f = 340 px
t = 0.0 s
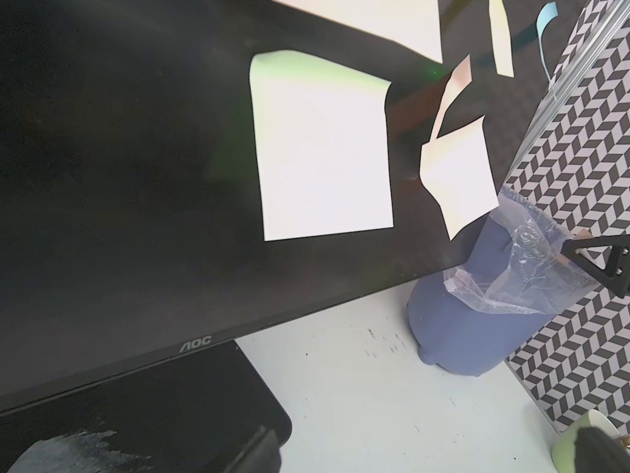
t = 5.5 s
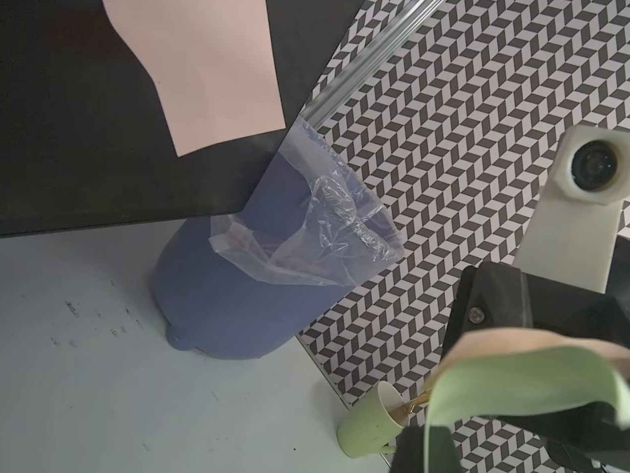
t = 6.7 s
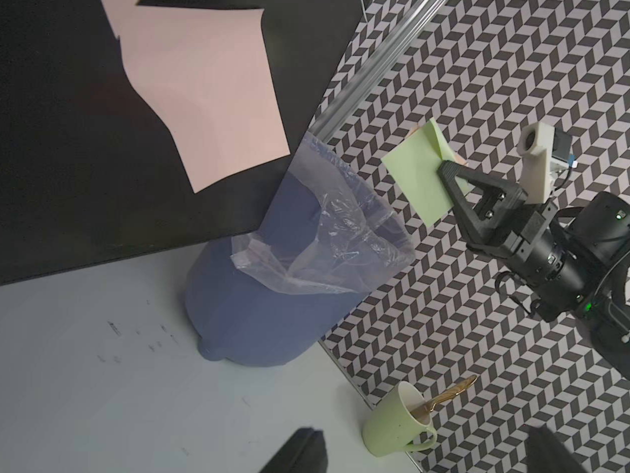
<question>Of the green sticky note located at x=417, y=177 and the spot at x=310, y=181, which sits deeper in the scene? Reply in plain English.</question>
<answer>The spot at x=310, y=181, it's more distant.</answer>
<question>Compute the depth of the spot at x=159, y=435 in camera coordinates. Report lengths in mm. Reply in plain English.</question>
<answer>The camera is 395 millimetres from the spot at x=159, y=435.</answer>
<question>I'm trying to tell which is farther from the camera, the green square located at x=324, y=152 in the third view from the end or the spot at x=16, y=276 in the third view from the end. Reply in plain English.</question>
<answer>It would be the green square located at x=324, y=152 in the third view from the end.</answer>
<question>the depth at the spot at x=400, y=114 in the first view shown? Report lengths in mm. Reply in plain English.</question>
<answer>Depth: 201 millimetres.</answer>
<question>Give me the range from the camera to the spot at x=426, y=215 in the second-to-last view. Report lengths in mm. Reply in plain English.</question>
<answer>About 657 millimetres.</answer>
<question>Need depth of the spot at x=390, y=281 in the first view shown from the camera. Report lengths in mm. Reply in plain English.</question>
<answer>Roughly 309 millimetres.</answer>
